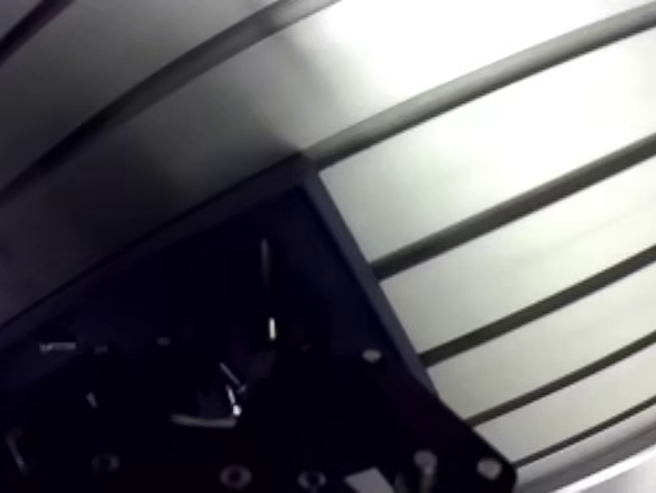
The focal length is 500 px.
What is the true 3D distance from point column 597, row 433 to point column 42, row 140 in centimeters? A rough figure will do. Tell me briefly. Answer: The distance is about 31cm.
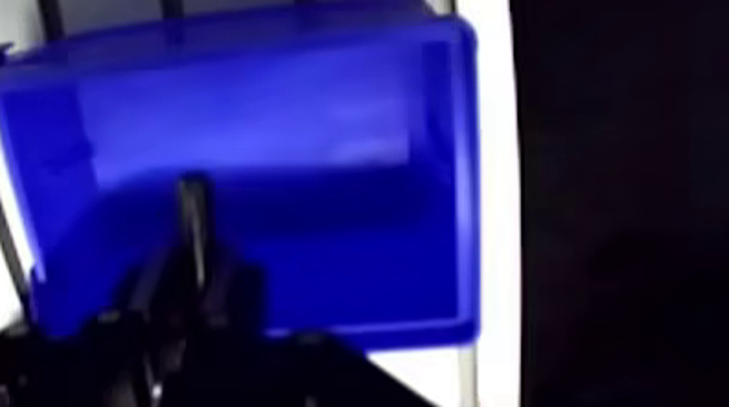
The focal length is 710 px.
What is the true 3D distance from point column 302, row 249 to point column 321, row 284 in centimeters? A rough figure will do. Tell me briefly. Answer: The distance is about 3cm.
